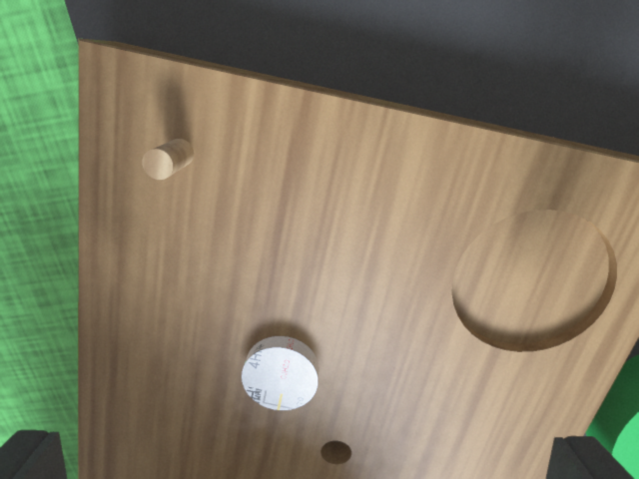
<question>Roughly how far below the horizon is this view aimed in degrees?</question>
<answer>68</answer>
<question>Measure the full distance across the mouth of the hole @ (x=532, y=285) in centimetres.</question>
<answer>5</answer>
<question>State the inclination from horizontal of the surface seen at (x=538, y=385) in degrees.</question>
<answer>0</answer>
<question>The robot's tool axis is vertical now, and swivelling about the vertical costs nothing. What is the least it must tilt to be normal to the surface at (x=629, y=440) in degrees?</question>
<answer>0</answer>
